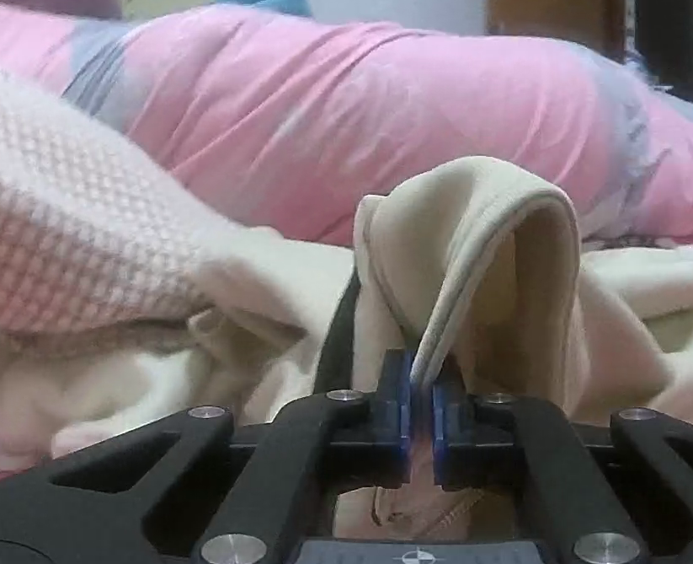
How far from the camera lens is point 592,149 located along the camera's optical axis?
719mm

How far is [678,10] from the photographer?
219.3 centimetres

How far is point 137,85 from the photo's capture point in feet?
1.852

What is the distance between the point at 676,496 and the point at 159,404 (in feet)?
1.123

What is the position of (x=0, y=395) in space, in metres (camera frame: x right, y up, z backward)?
(-0.233, -0.080, -0.374)

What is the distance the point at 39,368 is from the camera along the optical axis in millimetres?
388

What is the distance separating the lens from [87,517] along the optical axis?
0.069 meters

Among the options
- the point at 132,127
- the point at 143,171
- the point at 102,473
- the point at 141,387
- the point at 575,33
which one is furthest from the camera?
the point at 575,33

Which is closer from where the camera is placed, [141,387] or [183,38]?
[141,387]

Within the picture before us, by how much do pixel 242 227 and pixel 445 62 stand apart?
27.8 centimetres

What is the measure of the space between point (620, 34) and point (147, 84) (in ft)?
8.430

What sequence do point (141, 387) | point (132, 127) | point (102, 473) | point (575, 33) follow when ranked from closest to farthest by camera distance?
point (102, 473), point (141, 387), point (132, 127), point (575, 33)

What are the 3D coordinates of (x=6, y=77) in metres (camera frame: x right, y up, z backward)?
(-0.276, 0.153, -0.433)

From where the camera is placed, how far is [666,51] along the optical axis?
90.99 inches

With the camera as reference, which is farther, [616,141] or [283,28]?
[616,141]

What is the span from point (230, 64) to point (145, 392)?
35.2 cm

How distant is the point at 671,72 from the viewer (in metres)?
2.286

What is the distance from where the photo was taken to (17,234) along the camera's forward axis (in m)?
0.317

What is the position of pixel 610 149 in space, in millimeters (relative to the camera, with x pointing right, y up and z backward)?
(336, 167, -747)

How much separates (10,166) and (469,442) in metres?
0.323

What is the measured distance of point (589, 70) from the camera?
749 mm

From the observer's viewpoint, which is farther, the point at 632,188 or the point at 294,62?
the point at 632,188

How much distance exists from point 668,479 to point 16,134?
404 mm
